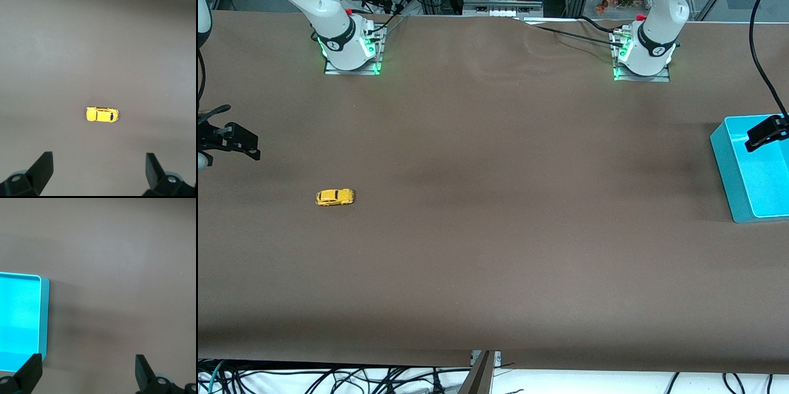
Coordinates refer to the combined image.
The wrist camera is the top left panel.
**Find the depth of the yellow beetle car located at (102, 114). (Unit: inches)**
20 in

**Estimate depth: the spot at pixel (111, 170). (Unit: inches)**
22 in

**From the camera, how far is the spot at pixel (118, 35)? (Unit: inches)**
20 in

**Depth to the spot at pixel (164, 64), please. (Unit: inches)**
20 in

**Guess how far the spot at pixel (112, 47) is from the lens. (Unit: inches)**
20 in

